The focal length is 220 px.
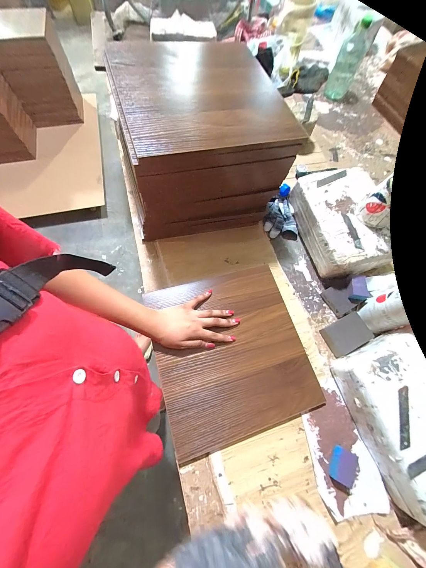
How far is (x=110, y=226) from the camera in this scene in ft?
5.494

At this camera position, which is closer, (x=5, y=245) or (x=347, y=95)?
(x=5, y=245)

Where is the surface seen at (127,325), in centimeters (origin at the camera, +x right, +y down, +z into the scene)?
(-16.0, 7.7, 41.9)

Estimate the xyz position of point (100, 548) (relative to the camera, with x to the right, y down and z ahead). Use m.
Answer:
(-0.525, 1.231, 1.045)

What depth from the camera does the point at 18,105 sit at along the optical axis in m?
1.589

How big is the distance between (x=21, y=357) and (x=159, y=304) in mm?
348

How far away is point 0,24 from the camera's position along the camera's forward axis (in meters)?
1.516

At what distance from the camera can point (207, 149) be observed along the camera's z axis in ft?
1.263

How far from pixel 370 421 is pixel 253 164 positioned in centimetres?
54.2

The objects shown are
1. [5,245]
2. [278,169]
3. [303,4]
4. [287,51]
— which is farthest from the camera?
[287,51]

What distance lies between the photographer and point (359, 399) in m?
0.433

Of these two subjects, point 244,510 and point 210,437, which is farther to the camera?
point 210,437

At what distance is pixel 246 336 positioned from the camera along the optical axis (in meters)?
0.503

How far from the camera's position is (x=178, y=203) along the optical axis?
1.596ft

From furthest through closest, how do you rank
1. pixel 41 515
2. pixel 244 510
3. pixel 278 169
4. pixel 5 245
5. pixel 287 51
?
pixel 287 51
pixel 278 169
pixel 244 510
pixel 5 245
pixel 41 515

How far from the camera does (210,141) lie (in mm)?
393

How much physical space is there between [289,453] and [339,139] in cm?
96.5

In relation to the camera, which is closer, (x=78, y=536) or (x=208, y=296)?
(x=78, y=536)

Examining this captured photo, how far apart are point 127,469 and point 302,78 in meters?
1.245

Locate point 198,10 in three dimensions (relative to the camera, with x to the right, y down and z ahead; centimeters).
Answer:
(-5.8, -106.9, 87.8)

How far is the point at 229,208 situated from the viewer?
21.36 inches

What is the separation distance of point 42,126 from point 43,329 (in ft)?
8.761

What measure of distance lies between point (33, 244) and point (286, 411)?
50.6 cm
